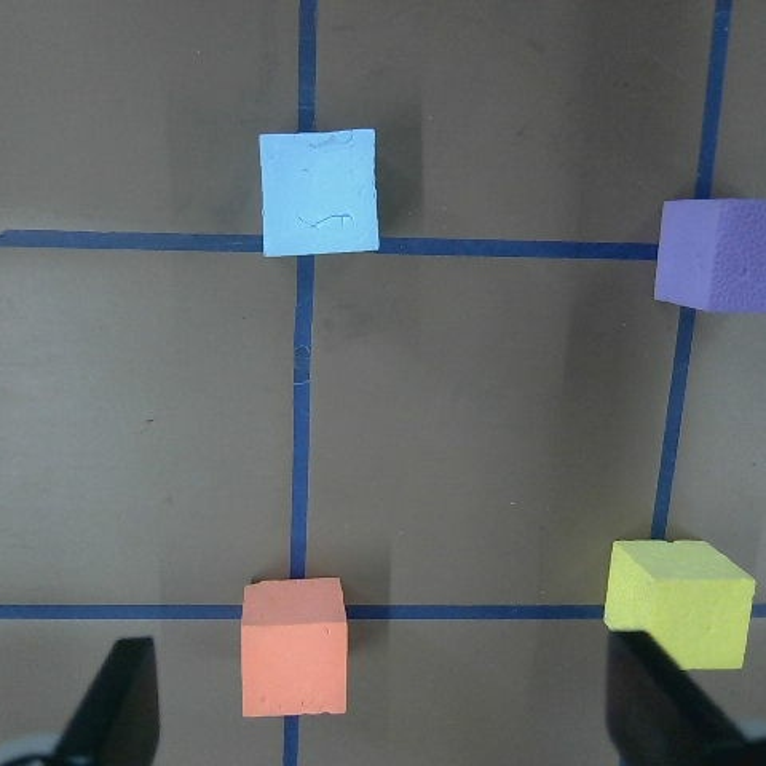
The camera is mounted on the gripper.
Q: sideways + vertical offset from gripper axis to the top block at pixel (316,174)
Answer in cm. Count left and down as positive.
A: (1.6, -13.8)
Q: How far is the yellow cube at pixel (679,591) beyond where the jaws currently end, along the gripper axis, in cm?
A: 26.5
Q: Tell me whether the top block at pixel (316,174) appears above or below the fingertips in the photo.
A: above
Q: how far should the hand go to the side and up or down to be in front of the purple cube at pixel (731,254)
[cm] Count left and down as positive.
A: (-20.2, -9.9)
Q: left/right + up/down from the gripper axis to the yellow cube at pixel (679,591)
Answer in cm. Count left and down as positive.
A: (-19.5, 9.4)
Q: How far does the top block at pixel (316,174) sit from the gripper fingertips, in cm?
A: 27.0
